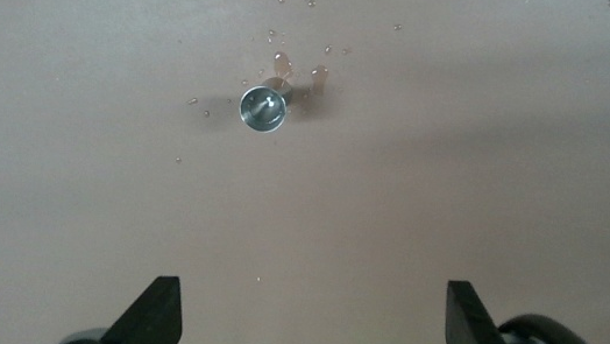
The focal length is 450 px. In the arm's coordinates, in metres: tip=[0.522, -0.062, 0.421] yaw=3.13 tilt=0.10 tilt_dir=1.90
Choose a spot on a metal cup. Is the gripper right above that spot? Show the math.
Metal cup: pixel (264, 103)
Spot straight below the gripper: (323, 118)
Gap right in the picture ≈ -0.058 m
Gap up in the picture ≈ 0.035 m
Picture right, in the arm's axes = (cos(yaw), sin(yaw)) = (cos(3.13), sin(3.13)) = (-1.000, 0.012)
Picture up, in the arm's axes = (-sin(yaw), cos(yaw)) = (-0.012, -1.000)
Move = gap right × picture right + gap up × picture up = -0.058 × (-1.000, 0.012) + 0.035 × (-0.012, -1.000) = (0.058, -0.036) m
New position = tip + move = (0.522, -0.062) + (0.058, -0.036) = (0.580, -0.098) m
Distance to move = √(0.058² + (-0.036)²) = 0.068 m
Lined up (within 0.02 m)? 0.068 ≥ 0.02, so no
